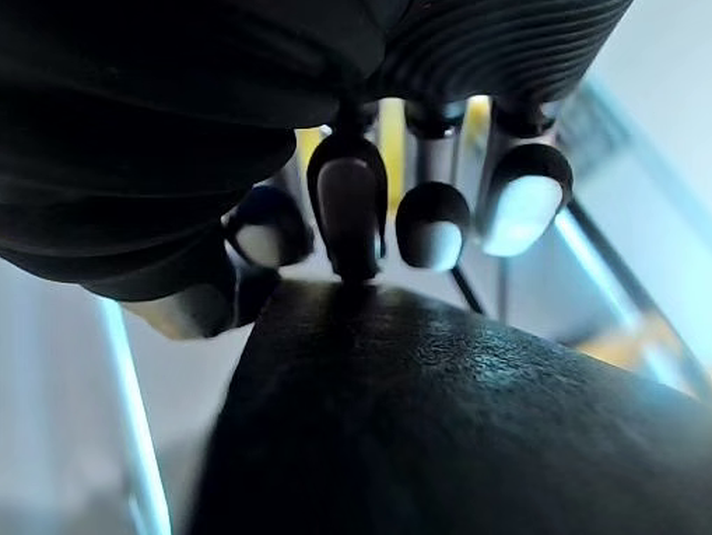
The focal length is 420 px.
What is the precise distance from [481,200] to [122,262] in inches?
3.19

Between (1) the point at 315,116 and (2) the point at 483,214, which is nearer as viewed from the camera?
(1) the point at 315,116

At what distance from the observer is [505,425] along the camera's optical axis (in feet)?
0.18

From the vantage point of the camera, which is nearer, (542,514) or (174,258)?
(542,514)

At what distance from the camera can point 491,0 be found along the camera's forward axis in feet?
0.20

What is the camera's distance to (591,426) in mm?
56

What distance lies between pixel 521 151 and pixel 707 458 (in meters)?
0.07

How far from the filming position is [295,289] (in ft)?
0.36

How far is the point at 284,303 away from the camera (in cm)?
9.8

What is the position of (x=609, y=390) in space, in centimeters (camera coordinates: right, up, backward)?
(4.2, -2.0, -6.9)

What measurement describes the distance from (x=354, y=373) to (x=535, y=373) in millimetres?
32

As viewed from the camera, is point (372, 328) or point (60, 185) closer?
point (60, 185)

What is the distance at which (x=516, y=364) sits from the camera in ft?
0.25

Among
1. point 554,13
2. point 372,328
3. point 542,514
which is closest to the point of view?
point 542,514

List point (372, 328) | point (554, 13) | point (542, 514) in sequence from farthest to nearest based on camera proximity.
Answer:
point (372, 328) → point (554, 13) → point (542, 514)

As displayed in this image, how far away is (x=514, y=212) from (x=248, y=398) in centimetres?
7.5

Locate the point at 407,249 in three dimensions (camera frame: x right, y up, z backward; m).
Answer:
(0.014, 0.005, -0.112)

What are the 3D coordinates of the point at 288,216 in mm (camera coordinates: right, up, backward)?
(-16, 13, -105)

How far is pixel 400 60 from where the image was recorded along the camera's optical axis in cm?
7.6

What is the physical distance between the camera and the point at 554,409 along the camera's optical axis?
6.0cm

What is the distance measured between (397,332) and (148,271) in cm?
4.8

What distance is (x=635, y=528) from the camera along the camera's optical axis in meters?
0.04

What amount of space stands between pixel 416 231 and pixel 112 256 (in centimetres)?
6.7
